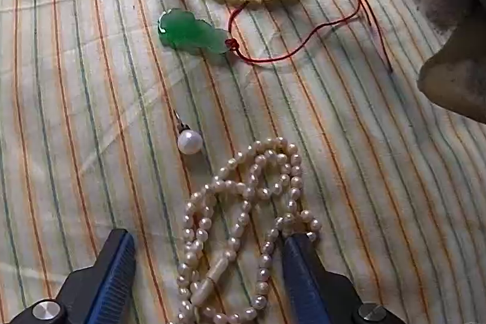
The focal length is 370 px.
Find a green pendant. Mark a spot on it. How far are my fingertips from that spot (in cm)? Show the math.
Where the fingertips would meet: at (203, 243), depth ≈ 13.1 cm
Green pendant: at (181, 32), depth ≈ 14.3 cm
Forward = object depth − fingertip depth = 14.3 − 13.1 = 1.2 cm
Right of the fingertips ≈ -0.9 cm
Down from the fingertips ≈ -8.0 cm
Total distance = √(forward² + right² + down²) = √(1.2² + (-0.9)² + (-8.0)²) = 8.1 cm
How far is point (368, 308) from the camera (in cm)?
7.7
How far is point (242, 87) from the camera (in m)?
0.141
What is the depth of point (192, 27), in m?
0.144
